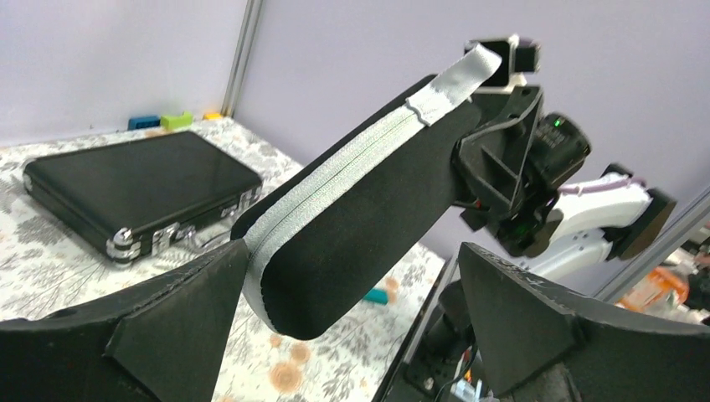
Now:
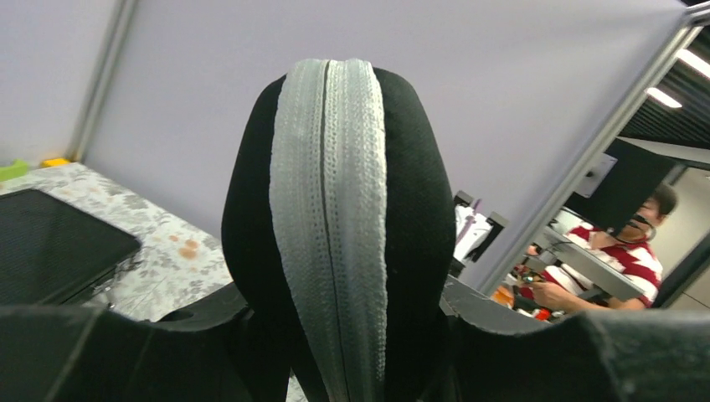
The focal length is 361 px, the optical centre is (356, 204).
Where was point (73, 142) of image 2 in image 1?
[225, 100]
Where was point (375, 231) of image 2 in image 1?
moved
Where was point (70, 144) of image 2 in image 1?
[223, 101]
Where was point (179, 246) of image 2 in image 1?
hidden
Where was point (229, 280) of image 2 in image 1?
hidden
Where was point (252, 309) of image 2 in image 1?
on the gripper
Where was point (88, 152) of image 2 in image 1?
[236, 108]
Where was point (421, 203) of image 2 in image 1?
moved
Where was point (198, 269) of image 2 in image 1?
hidden
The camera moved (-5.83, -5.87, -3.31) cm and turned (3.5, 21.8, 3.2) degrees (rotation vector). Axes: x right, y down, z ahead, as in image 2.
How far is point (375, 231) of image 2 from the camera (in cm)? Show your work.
In image 1: it moved, so can't triangulate
Depth by eye ≈ 7.5 cm
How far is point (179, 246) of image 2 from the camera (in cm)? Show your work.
In image 1: hidden, so can't triangulate
Depth by eye ≈ 76.9 cm
